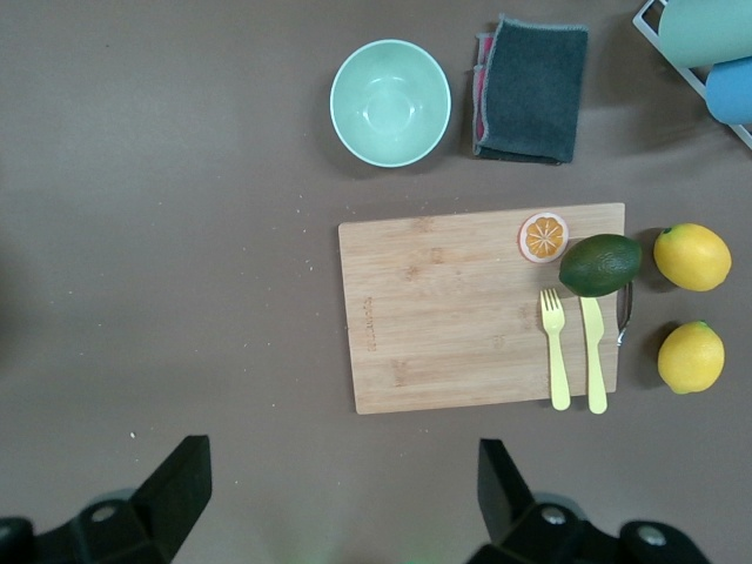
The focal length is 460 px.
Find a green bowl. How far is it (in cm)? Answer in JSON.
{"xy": [390, 100], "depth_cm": 48.8}
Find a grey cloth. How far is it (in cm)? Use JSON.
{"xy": [529, 111], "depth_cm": 48.5}
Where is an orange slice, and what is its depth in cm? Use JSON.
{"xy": [544, 234], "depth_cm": 52.1}
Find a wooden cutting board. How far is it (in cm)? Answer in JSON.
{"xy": [444, 328], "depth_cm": 54.8}
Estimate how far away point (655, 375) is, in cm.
58.0
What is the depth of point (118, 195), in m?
0.518
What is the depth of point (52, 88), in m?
0.492
